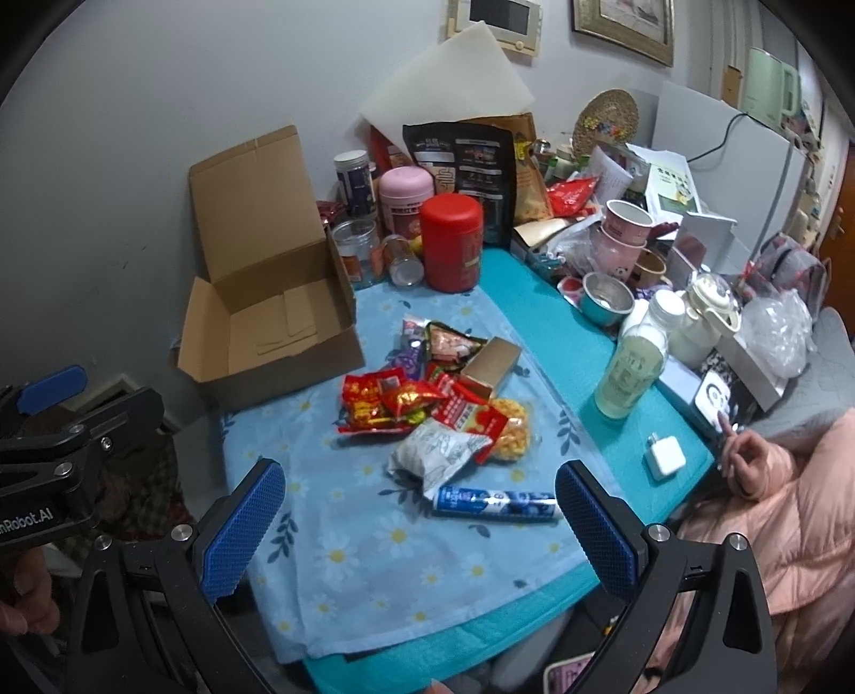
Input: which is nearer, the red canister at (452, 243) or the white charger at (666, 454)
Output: the white charger
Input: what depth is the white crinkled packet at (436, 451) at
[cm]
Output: roughly 32.4 cm
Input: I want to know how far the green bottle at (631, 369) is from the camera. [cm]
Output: roughly 31.7 cm
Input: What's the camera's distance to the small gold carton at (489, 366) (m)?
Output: roughly 0.398 m
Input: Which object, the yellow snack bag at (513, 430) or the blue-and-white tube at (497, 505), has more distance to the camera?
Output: the yellow snack bag
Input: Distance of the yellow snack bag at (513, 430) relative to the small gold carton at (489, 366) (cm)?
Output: roughly 8.4 cm
